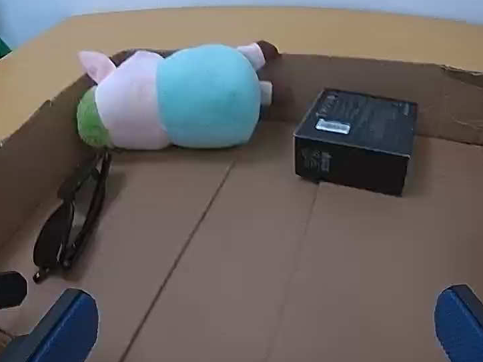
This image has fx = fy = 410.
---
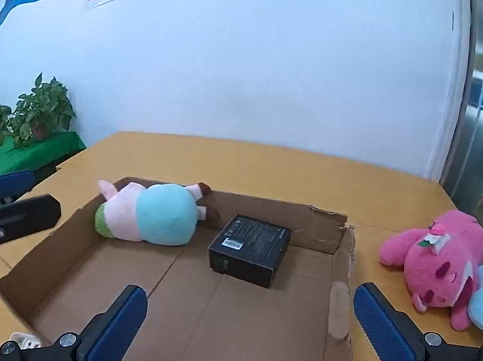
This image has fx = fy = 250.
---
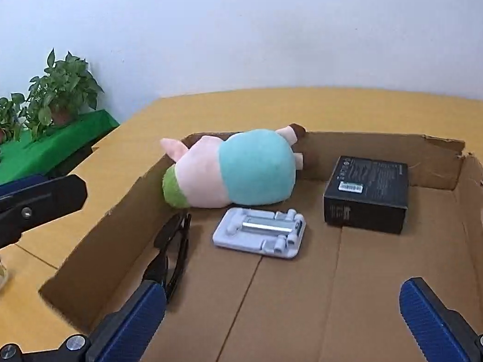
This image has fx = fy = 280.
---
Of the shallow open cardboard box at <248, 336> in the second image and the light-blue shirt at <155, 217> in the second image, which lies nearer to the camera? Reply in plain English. The shallow open cardboard box, I think.
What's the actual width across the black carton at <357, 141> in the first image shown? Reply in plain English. 3.9 inches wide.
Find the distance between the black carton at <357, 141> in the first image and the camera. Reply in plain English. The depth is 12.9 inches.
